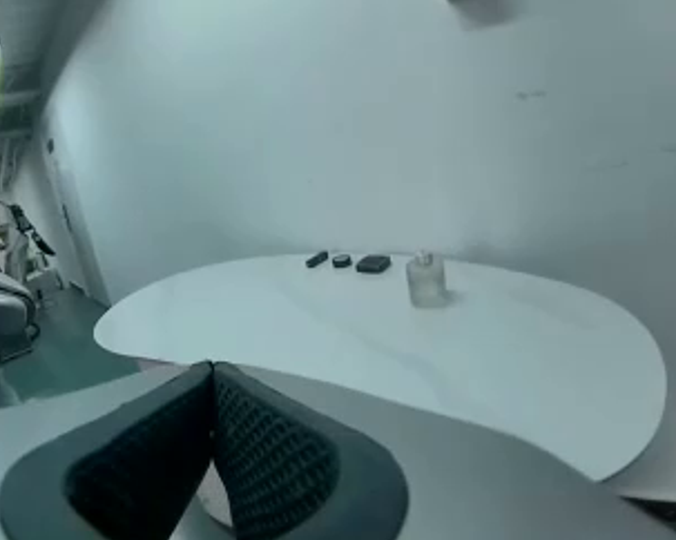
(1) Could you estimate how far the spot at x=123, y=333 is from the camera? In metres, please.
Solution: 0.709 m.
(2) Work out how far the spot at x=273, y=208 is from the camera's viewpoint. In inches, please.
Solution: 43.0 in.
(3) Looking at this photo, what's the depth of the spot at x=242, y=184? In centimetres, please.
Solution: 112.5 cm.
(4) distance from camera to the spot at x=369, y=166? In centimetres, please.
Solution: 85.7 cm.
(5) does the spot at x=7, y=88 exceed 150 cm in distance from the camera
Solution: Yep.
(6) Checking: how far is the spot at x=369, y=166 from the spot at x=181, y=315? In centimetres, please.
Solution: 60.4 cm.
